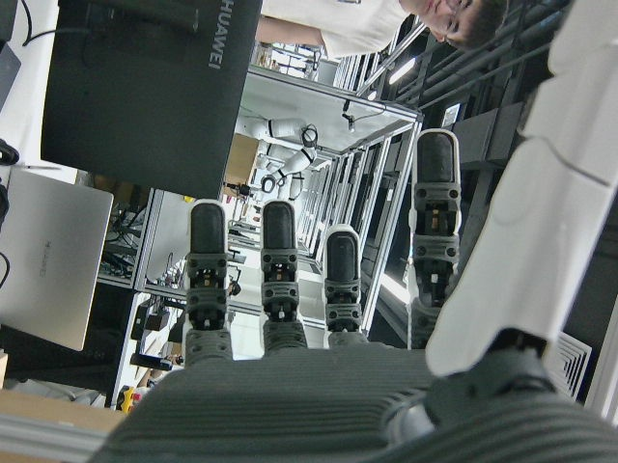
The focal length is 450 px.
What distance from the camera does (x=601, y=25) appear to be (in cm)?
7.5

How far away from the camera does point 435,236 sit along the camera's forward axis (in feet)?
0.56

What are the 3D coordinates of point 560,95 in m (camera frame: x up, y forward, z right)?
(0.023, 0.074, 0.042)

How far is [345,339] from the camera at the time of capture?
0.20 meters

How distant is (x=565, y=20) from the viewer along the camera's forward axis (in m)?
0.08

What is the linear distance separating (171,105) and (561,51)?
72.3 centimetres

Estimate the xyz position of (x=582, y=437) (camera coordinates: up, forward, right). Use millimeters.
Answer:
(-29, 64, 39)

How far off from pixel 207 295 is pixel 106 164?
0.65 metres

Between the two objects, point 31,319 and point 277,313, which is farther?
point 31,319

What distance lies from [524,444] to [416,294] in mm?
109

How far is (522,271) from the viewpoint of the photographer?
7.2 cm

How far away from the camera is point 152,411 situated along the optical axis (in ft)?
0.28

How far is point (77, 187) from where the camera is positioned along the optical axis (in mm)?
822

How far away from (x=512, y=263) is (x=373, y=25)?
1.55 m

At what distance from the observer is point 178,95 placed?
2.371 feet

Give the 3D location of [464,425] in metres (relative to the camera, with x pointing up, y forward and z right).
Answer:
(-0.028, 0.066, 0.023)

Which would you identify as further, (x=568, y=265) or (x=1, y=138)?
(x=1, y=138)

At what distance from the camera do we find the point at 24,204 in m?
0.84

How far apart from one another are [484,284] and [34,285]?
99.7 centimetres

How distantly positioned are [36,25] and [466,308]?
0.82 metres

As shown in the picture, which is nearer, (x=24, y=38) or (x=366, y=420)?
(x=366, y=420)

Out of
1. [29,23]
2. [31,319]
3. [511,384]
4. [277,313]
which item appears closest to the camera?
[511,384]

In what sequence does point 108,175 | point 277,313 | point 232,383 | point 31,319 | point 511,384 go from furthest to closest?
point 31,319
point 108,175
point 277,313
point 232,383
point 511,384
